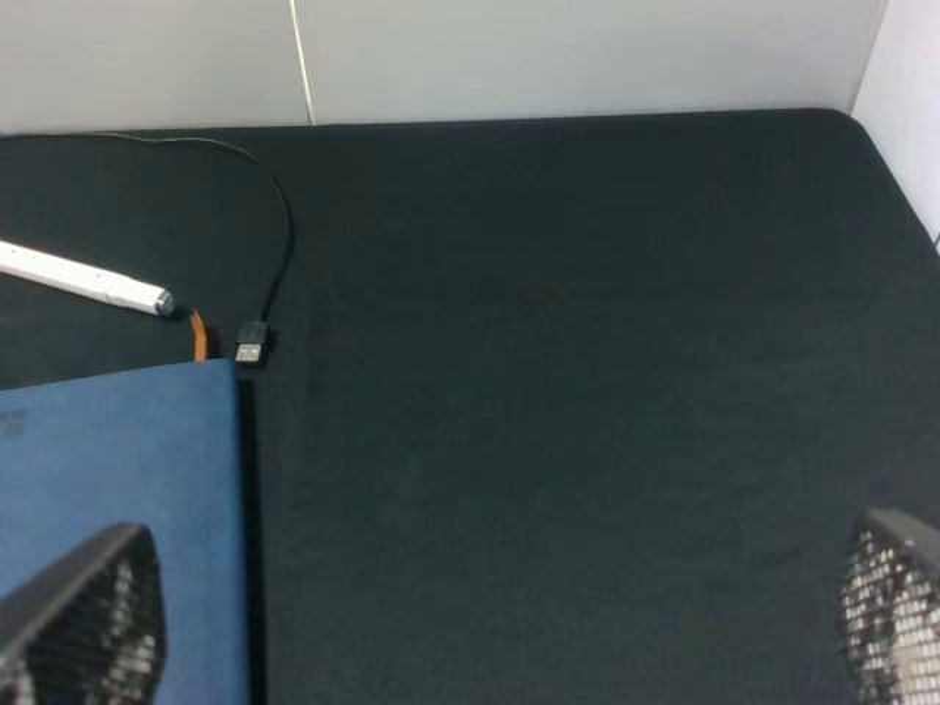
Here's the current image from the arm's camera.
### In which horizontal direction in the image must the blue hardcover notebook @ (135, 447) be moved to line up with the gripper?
Right.

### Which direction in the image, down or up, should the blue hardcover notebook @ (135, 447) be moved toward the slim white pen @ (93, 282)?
Up.

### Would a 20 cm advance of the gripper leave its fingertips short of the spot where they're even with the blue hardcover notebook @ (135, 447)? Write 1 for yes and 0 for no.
1

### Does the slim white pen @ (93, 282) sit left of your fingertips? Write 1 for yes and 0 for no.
1

